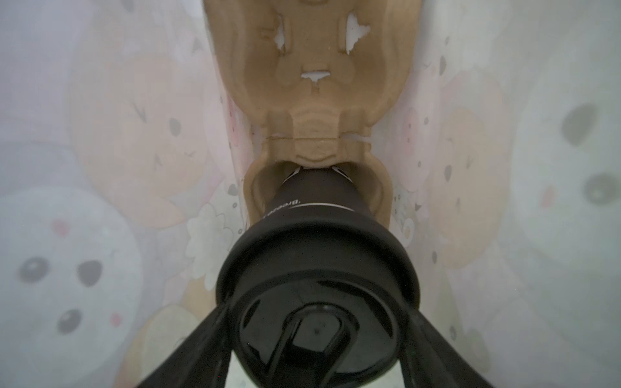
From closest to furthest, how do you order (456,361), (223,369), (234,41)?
(456,361) < (223,369) < (234,41)

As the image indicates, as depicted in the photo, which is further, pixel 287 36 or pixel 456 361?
pixel 287 36

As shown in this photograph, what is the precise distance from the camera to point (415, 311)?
84mm

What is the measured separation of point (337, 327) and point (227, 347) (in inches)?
1.80

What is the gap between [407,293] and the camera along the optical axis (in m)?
0.09

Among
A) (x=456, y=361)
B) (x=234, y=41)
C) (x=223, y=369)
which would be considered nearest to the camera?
(x=456, y=361)

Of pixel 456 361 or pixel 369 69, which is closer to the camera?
pixel 456 361

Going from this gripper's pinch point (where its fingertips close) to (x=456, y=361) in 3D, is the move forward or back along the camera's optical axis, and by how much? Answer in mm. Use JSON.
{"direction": "back", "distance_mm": 32}

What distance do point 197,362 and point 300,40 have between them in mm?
167

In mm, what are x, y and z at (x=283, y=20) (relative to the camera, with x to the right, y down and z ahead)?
(-19, -104, 144)

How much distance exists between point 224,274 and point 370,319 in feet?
0.18

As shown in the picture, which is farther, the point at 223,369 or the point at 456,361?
the point at 223,369

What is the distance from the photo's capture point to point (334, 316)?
0.07 metres

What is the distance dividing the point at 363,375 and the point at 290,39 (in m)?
0.18

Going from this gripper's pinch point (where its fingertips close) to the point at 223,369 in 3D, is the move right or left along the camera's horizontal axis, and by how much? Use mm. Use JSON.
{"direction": "left", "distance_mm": 35}

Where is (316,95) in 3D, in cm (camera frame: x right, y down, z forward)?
(0.3, -6.2, 15.5)

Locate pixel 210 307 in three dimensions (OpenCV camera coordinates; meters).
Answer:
(-0.085, 0.093, 0.182)

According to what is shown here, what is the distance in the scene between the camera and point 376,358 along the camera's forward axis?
83 mm

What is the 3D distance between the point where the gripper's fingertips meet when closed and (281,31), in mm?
160

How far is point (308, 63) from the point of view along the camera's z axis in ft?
0.50

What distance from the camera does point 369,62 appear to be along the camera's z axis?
14.7 cm

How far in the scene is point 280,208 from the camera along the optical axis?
87 mm

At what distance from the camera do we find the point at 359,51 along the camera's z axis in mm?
147

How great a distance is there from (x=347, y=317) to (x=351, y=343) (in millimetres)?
12

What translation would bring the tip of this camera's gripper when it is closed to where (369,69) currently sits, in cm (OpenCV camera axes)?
(3.9, -12.6, 5.3)

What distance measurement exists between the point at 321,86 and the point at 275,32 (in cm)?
4.4
